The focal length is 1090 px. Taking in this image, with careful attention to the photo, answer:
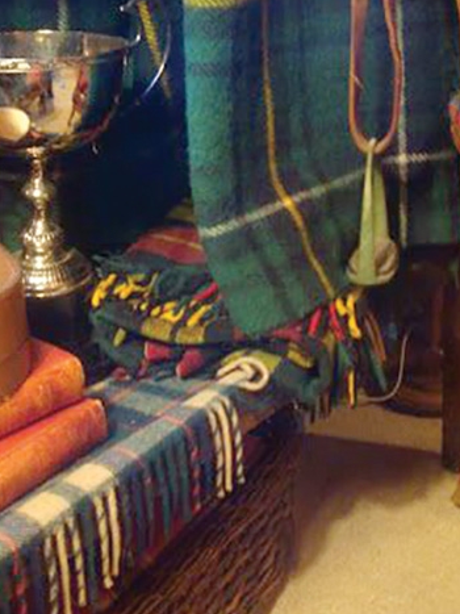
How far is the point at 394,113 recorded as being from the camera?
1.28 metres

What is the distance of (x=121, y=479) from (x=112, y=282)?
1.03 ft

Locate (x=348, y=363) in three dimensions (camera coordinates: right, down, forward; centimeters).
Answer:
(14, 6, 126)

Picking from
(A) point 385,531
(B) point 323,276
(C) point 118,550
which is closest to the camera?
(C) point 118,550

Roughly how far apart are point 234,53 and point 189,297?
30cm

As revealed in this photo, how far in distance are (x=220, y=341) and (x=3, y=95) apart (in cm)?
35

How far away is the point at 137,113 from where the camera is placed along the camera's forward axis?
4.67ft

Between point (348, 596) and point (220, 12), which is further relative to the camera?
point (348, 596)

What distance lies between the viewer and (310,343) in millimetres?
1217

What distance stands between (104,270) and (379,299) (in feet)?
1.17

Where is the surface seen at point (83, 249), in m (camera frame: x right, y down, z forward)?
(-0.19, -0.07, 1.42)

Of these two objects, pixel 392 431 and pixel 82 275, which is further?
pixel 392 431

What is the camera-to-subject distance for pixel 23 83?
1.11 metres

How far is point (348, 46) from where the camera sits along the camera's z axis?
123 centimetres

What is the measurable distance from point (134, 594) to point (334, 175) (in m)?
0.51

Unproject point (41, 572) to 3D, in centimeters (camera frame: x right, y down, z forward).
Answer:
(-16, 22, 95)

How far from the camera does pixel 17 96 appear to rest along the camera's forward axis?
3.67 ft

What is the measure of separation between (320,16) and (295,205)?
22cm

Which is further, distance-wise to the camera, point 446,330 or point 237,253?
point 446,330

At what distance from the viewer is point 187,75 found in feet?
3.53

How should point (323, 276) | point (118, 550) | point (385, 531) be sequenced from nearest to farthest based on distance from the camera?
point (118, 550), point (323, 276), point (385, 531)

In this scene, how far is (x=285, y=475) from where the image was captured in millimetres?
1352

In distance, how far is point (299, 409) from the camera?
49.7 inches
